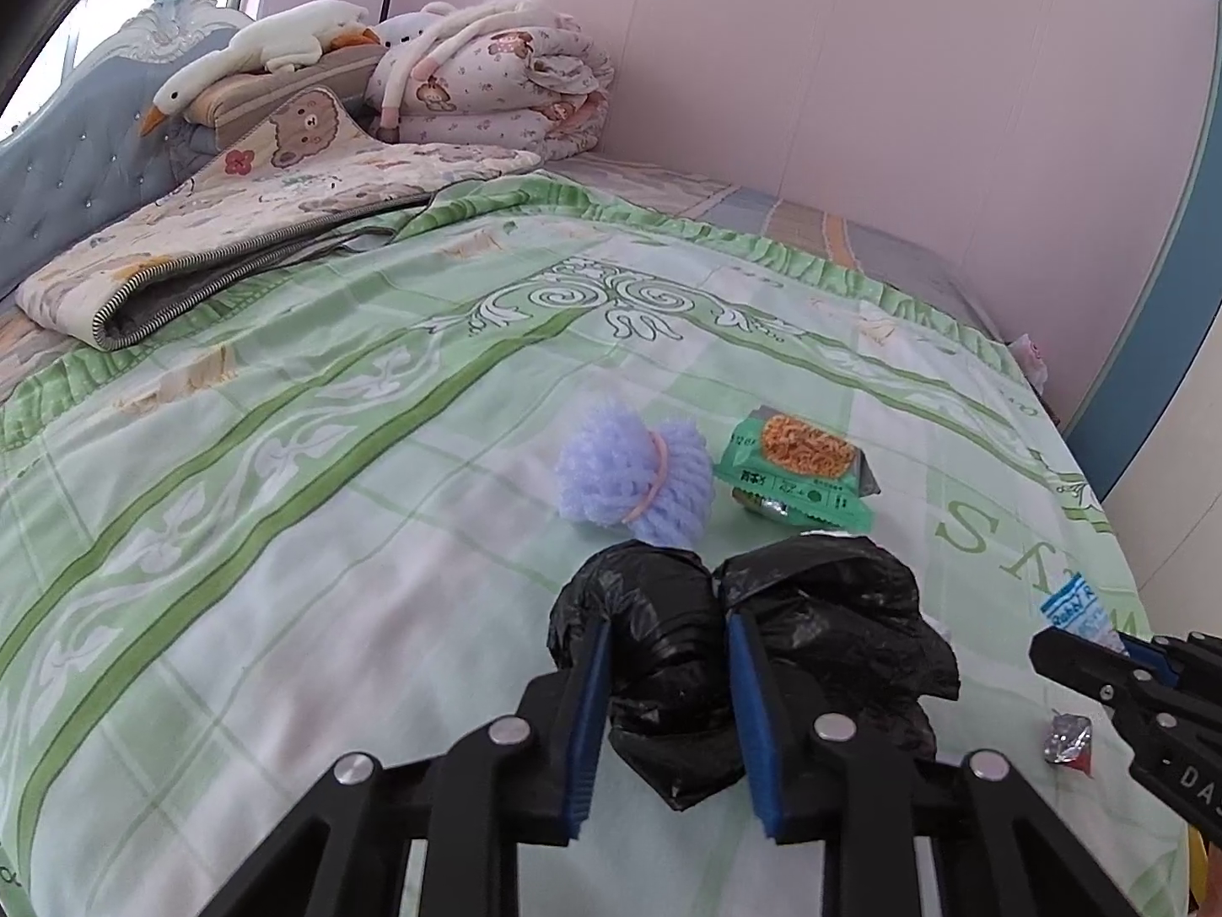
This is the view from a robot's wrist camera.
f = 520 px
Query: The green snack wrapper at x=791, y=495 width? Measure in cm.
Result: Close to 7.3 cm.
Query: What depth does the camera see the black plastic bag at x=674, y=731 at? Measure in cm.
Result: The camera is 12.2 cm from the black plastic bag at x=674, y=731.
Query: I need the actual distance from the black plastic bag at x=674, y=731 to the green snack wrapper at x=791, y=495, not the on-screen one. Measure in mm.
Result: That's roughly 140 mm.
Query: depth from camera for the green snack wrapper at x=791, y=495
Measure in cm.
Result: I'd say 23.5 cm.
